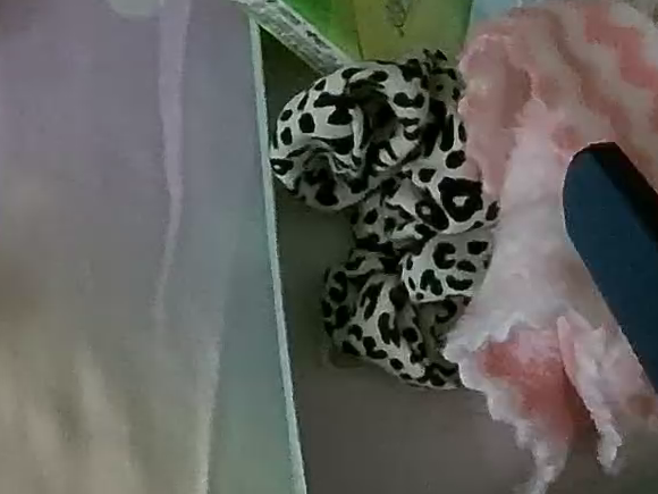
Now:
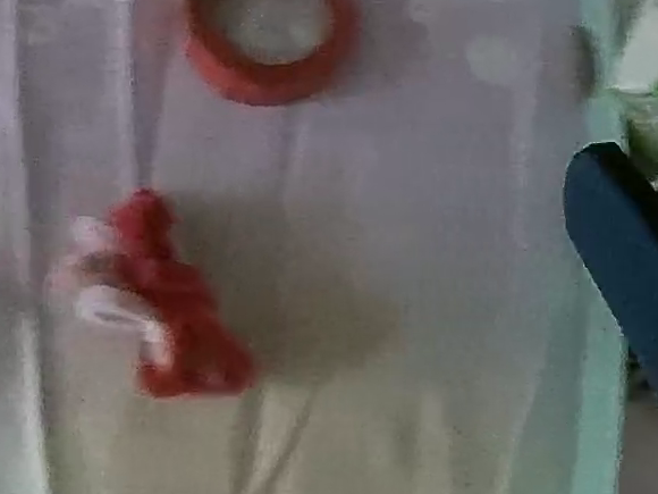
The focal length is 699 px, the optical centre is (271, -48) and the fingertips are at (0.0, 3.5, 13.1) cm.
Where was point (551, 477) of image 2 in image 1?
[270, 461]
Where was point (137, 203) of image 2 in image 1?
out of view
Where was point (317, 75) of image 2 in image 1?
out of view
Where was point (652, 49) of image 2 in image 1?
out of view
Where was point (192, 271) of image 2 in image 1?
out of view
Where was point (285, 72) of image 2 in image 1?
out of view
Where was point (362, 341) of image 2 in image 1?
[2, 306]
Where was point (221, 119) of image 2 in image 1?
out of view
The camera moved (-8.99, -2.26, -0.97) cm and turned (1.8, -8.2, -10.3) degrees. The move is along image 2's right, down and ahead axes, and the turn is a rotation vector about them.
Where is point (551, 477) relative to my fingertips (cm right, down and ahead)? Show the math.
In image 1: (270, 461)
Lens distortion: too large to triangulate
Depth: about 15.4 cm
Right of the camera: about 8.5 cm
Down from the camera: about 15.9 cm
Offset = (right, down, depth) - fingertips = (8.5, 15.9, 15.4) - (0.0, 3.5, 13.1) = (8.5, 12.4, 2.3) cm
If I closed now, would that point be between the fingertips? no
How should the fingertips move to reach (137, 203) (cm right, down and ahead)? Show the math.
In image 1: out of view, so can't triangulate
Depth: about 16.7 cm
Right of the camera: about -3.4 cm
Down from the camera: about 6.4 cm
Offset = (right, down, depth) - fingertips = (-3.4, 6.4, 16.7) - (0.0, 3.5, 13.1) = (-3.4, 2.9, 3.6) cm
If I closed now, would that point be between the fingertips? no
